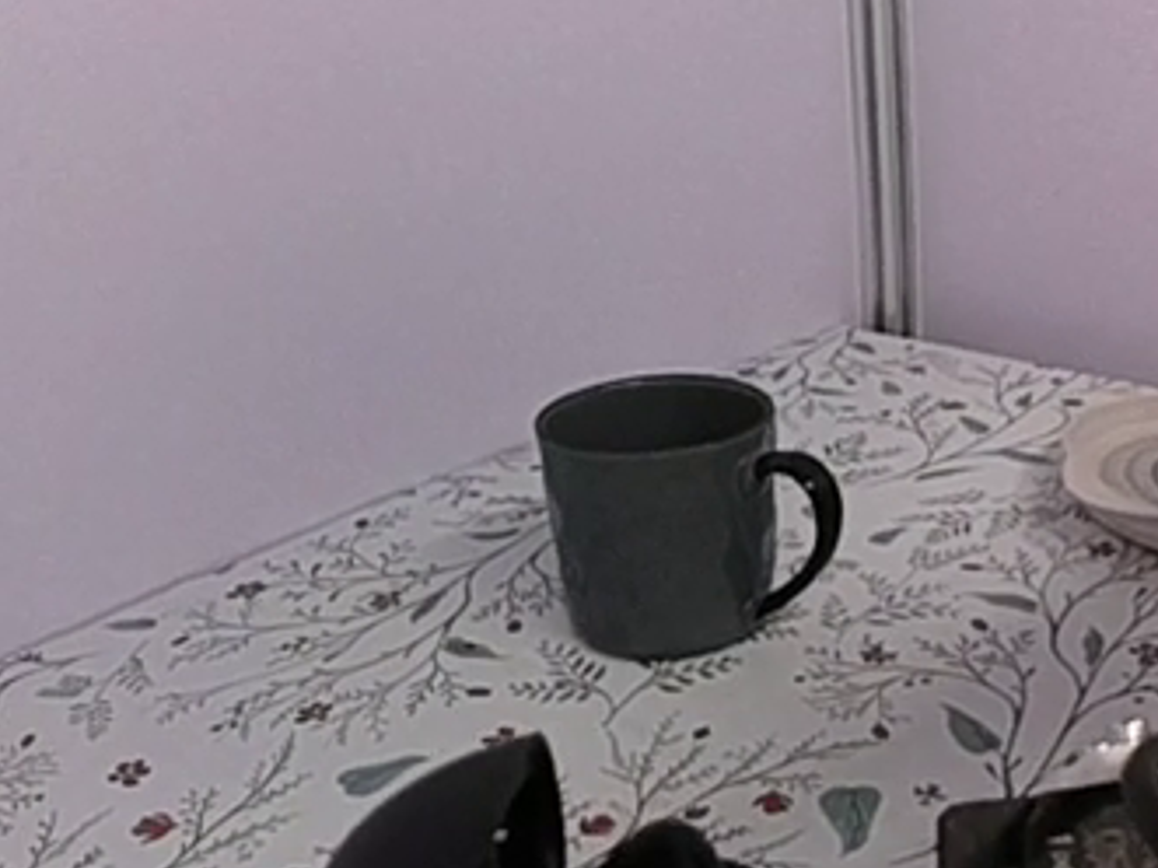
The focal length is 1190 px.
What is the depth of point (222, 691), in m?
0.459
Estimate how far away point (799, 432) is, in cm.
66.1
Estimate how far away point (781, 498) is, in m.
0.581
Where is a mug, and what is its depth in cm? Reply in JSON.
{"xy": [666, 463], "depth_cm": 40.6}
